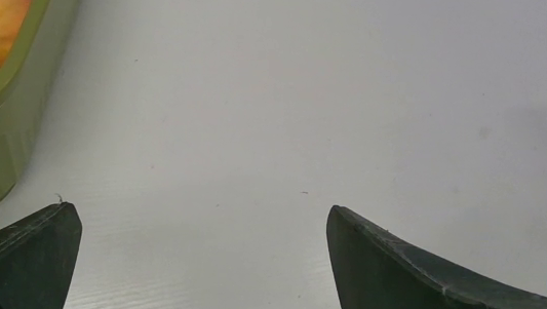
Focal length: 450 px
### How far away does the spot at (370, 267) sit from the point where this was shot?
approximately 10.8 centimeters

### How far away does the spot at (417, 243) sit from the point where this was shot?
approximately 46.4 centimeters

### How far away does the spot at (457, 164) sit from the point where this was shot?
approximately 53.6 centimeters

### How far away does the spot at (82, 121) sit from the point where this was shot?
approximately 40.0 centimeters

